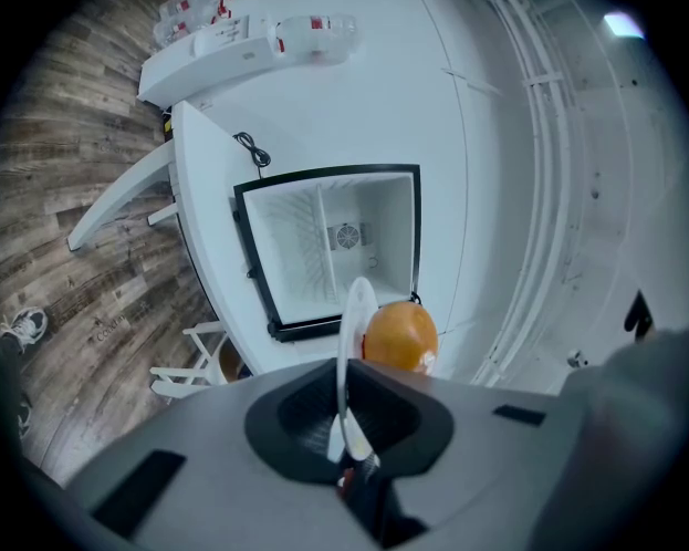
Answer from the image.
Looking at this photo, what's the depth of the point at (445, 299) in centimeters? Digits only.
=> 139.0
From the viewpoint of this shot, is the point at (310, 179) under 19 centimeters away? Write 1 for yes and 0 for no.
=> 0
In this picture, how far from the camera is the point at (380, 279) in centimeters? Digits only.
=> 64.9
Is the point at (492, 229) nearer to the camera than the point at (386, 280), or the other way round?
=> point at (386, 280)
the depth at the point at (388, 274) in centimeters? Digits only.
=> 63.5
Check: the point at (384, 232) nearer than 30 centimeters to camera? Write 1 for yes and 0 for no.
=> 0
